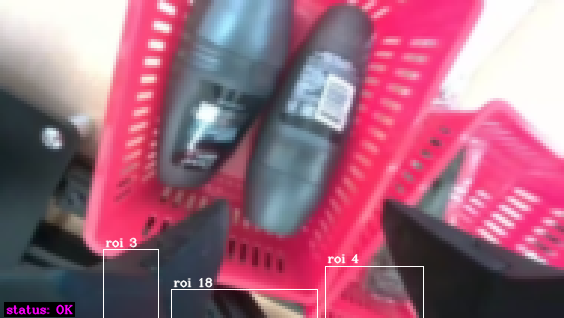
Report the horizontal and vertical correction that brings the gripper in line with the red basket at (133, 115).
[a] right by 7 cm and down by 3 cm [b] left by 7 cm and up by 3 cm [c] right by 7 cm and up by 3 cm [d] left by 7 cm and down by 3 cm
b
